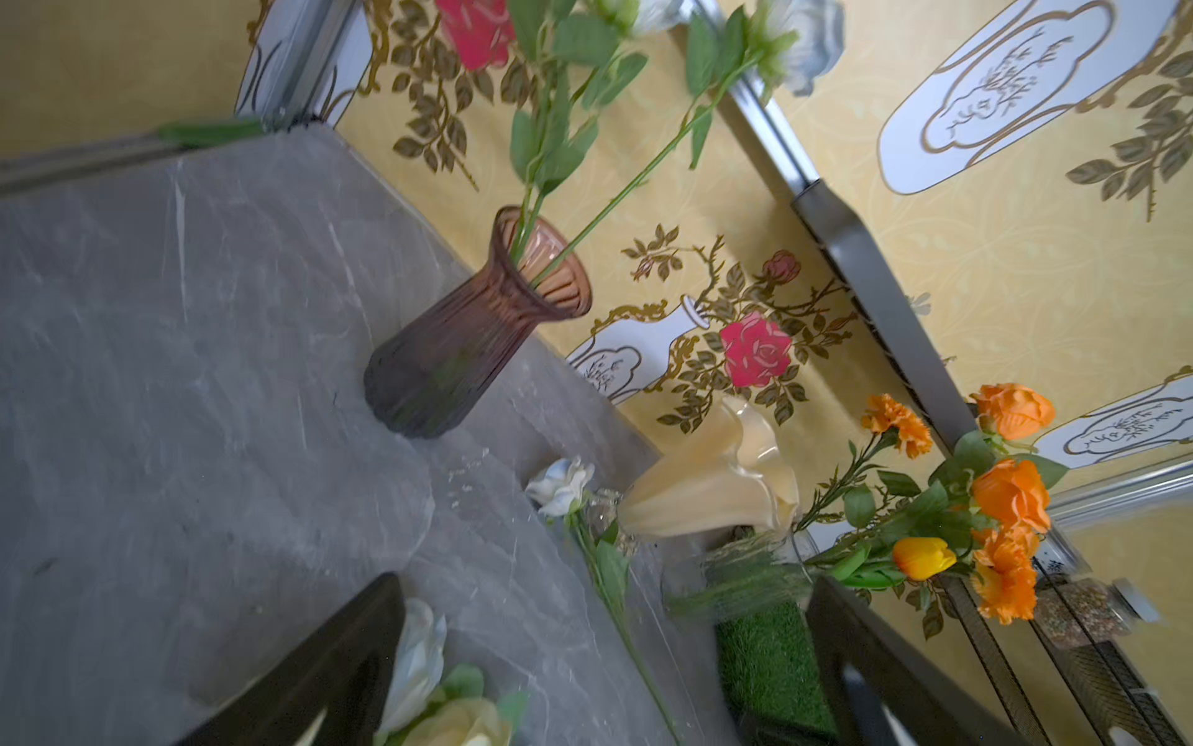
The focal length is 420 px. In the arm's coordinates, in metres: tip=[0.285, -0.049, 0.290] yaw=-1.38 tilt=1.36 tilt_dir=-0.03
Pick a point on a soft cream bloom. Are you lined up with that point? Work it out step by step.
Soft cream bloom: at (557, 488)
Going straight down, the gripper lands at: (234, 731)
Offset right in the picture ≈ 0.185 m
Offset up in the picture ≈ 0.203 m
Picture right, in the arm's axes = (cos(yaw), sin(yaw)) = (cos(-1.38), sin(-1.38)) = (0.190, -0.982)
Picture up, in the arm's axes = (-sin(yaw), cos(yaw)) = (0.982, 0.190)
Move = offset right · picture right + offset up · picture up = 0.185 · (0.190, -0.982) + 0.203 · (0.982, 0.190) = (0.234, -0.143) m
Goal = tip + move = (0.285, -0.049) + (0.234, -0.143) = (0.519, -0.192) m
Distance to move = √(0.234² + (-0.143)²) = 0.274 m
Lined up (within 0.02 m)? 0.274 ≥ 0.02, so no
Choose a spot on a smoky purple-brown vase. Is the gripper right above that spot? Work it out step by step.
Smoky purple-brown vase: at (429, 374)
Going straight down, the gripper lands at: (234, 731)
Offset right in the picture ≈ 0.007 m
Offset up in the picture ≈ 0.214 m
Picture right, in the arm's axes = (cos(yaw), sin(yaw)) = (cos(-1.38), sin(-1.38)) = (0.190, -0.982)
Picture up, in the arm's axes = (-sin(yaw), cos(yaw)) = (0.982, 0.190)
Move = offset right · picture right + offset up · picture up = 0.007 · (0.190, -0.982) + 0.214 · (0.982, 0.190) = (0.211, 0.034) m
Goal = tip + move = (0.285, -0.049) + (0.211, 0.034) = (0.496, -0.015) m
Distance to move = √(0.211² + 0.034²) = 0.214 m
Lined up (within 0.02 m)? 0.214 ≥ 0.02, so no
